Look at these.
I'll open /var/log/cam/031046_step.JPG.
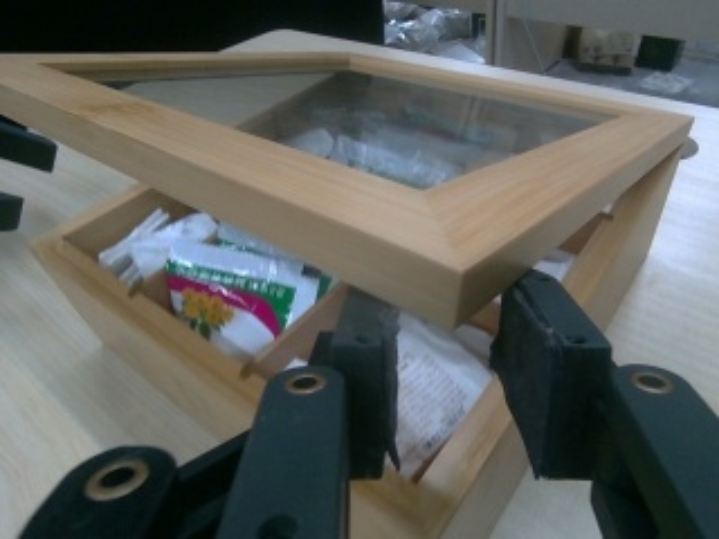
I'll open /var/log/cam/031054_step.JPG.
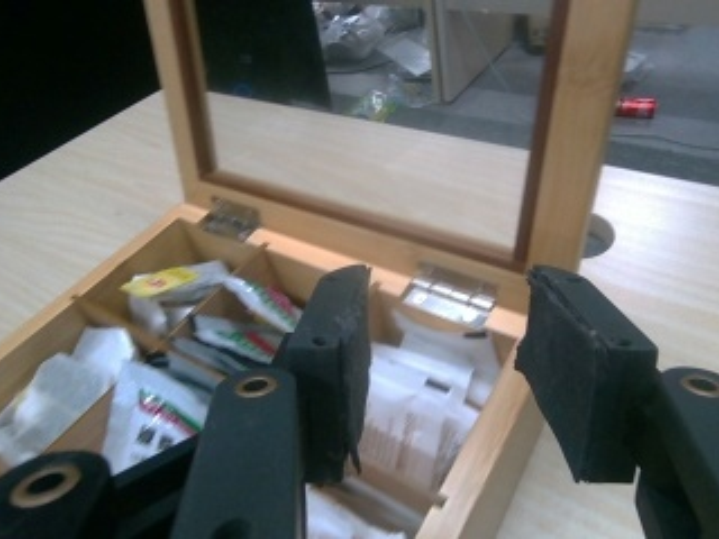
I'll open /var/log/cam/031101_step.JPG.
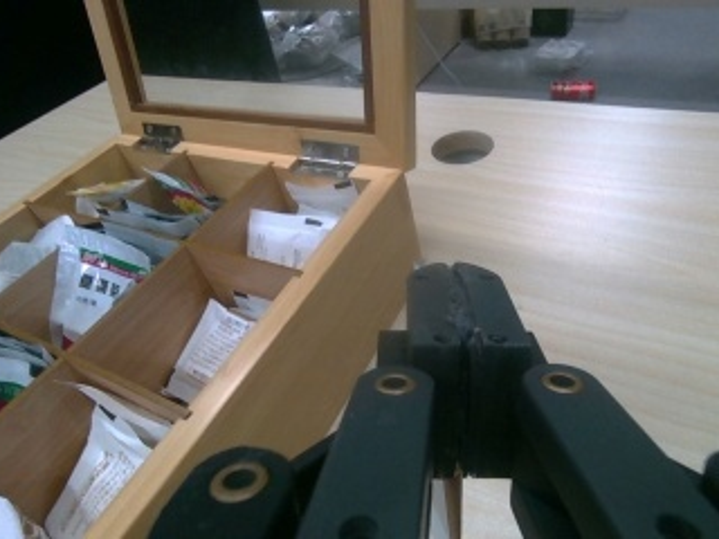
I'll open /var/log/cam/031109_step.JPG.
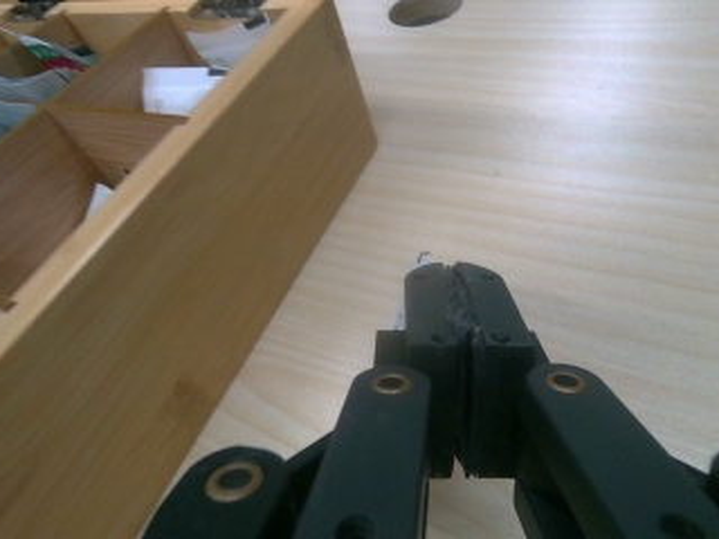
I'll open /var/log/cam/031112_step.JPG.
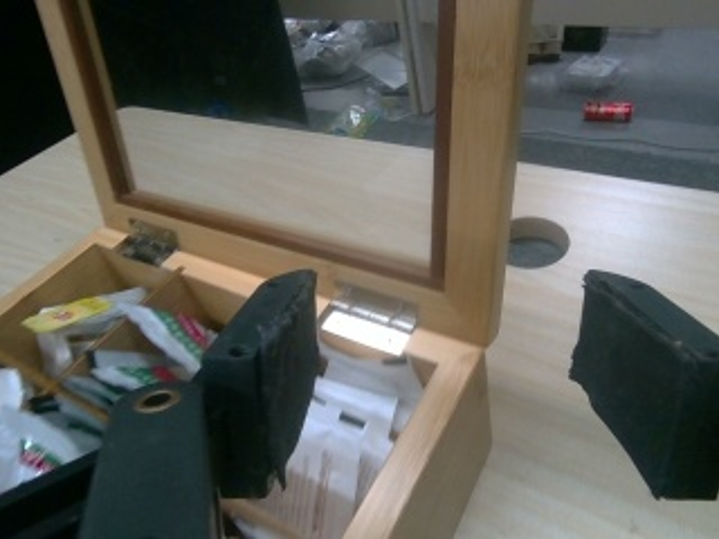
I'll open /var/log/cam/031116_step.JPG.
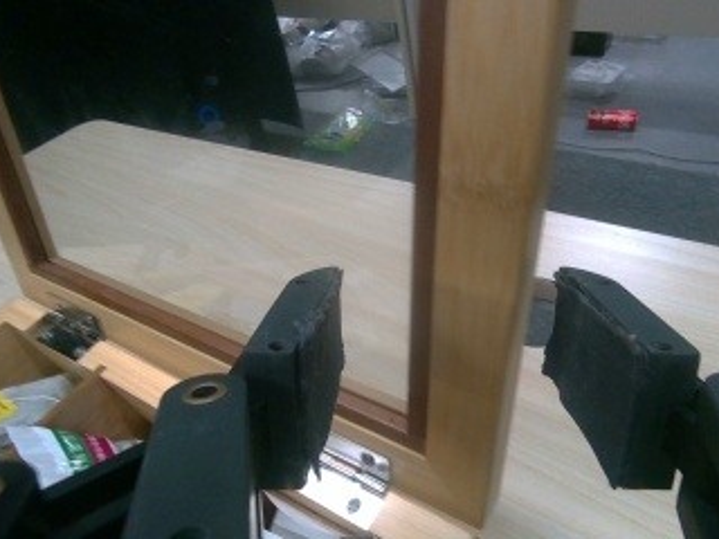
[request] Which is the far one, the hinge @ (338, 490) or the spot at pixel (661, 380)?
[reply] The hinge @ (338, 490)
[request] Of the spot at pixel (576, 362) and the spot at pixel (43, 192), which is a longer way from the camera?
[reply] The spot at pixel (43, 192)
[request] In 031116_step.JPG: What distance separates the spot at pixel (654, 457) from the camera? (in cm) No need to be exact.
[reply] Around 7cm
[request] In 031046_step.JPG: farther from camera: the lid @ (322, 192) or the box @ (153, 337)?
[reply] The box
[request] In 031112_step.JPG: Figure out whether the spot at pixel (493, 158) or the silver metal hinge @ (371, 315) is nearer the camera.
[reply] The spot at pixel (493, 158)
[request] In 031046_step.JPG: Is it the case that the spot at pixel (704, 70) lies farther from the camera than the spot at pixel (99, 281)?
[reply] Yes
